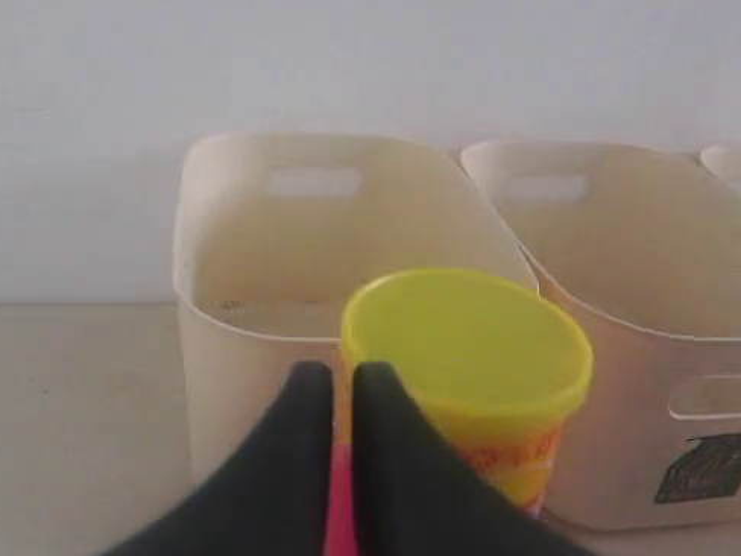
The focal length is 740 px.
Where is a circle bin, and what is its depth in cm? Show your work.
Position in the image: (703, 303)
Edge pixels: (633, 148), (725, 518)
Size in the image = sqrt((725 - 633)^2 + (518 - 148)^2) = 381 px
Physical size ≈ 26.9 cm
Distance from the camera = focal length * physical size / size in the image = 740 * 26.9 / 381 = 52.2 cm
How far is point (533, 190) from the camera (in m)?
0.57
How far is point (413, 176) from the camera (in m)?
0.53
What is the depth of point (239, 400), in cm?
33.6
